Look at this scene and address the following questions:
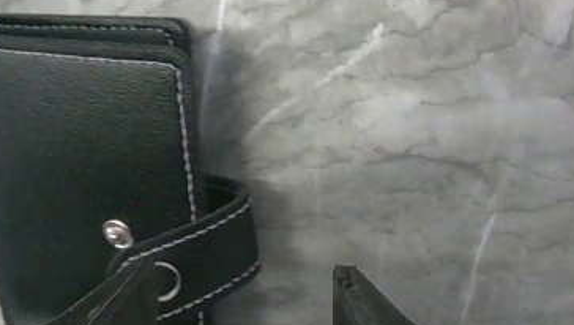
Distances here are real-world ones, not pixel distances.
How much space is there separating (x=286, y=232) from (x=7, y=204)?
0.078 meters

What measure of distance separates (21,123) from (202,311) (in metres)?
0.068

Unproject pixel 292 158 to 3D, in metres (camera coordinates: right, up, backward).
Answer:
(0.001, 0.001, -0.173)

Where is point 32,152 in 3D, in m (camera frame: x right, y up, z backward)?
(-0.067, 0.003, -0.176)

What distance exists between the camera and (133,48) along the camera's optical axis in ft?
0.519

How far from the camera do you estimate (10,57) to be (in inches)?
6.52

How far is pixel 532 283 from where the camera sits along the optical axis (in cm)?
16.3

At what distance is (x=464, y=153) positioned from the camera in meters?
0.157

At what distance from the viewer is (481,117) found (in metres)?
0.153

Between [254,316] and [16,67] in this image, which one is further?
[254,316]

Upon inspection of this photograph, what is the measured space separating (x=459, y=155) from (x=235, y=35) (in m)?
0.060

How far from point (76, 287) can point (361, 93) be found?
9.8 cm

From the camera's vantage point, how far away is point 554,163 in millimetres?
151

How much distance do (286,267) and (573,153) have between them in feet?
0.255

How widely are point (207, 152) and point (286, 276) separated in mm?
40

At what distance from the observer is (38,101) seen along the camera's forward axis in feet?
0.553

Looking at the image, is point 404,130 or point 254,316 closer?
point 404,130

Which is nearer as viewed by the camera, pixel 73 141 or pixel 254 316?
pixel 73 141

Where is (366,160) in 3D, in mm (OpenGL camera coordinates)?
(19, 0, -166)

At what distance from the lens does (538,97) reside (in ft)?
0.484

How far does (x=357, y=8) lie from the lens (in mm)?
154
